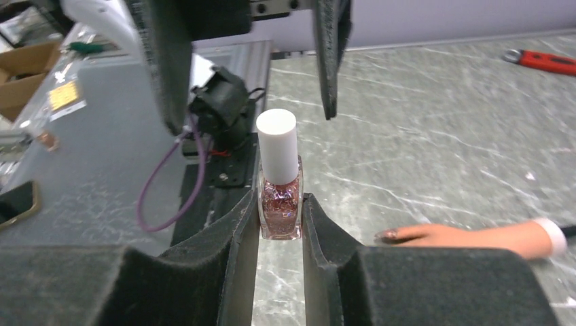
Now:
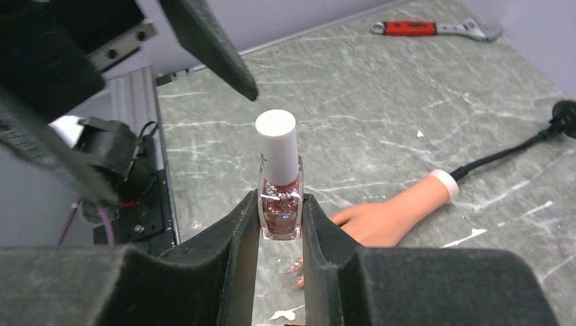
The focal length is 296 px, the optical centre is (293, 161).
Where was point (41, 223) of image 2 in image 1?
[149, 147]
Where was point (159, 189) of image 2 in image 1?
[249, 149]
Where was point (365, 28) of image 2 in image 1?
[495, 53]
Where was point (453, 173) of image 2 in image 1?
[563, 228]
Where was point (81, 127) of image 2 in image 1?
[212, 72]
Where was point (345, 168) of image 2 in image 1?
[433, 185]
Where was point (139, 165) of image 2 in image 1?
[241, 122]
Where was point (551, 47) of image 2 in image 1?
out of view
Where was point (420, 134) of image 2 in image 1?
[530, 177]
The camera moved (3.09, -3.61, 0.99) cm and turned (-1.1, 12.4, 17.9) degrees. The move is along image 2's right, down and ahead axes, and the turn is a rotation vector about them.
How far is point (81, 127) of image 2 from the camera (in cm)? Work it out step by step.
Same point in image 1: (212, 72)
Lens distortion: small
With the camera's turn undone = (212, 72) rotated by (1.1, -12.4, -17.9) degrees = (110, 100)
Shift in x = 110 - 81 = 29 px
Pixels from centre = 110 - 293 = -183 px
Depth = (focal length × move right - pixels from centre × move ahead) / shift = (296 × 3.09 - (-183) × 0.99) / 29 = (914.64 - (-181.17)) / 29 = 1095.81 / 29 = 37.8 cm
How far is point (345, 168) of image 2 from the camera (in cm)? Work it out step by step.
Same point in image 1: (433, 185)
Lens distortion: small
With the camera's turn undone = (433, 185) rotated by (1.1, -12.4, -17.9) degrees = (361, 146)
Shift in y = 146 - 168 = -22 px
Pixels from centre = 146 - 161 = -15 px
Depth = (focal length × move down - pixels from centre × move ahead) / shift = (296 × (-3.61) - (-15) × 0.99) / (-22) = (-1068.56 - (-14.85)) / (-22) = -1053.71 / (-22) = 47.9 cm
